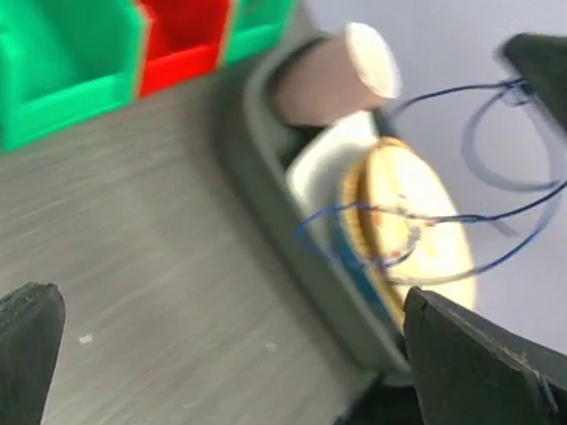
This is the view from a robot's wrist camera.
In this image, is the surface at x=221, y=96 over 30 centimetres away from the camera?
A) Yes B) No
A)
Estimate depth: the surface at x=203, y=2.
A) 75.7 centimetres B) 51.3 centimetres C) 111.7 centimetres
B)
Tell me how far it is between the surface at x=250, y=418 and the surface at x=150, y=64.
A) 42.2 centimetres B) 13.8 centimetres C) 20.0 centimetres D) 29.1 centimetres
D)
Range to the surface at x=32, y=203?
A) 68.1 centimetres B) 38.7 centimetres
B)
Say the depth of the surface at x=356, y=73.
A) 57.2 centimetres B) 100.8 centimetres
A)
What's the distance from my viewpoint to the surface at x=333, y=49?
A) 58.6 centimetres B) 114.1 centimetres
A)
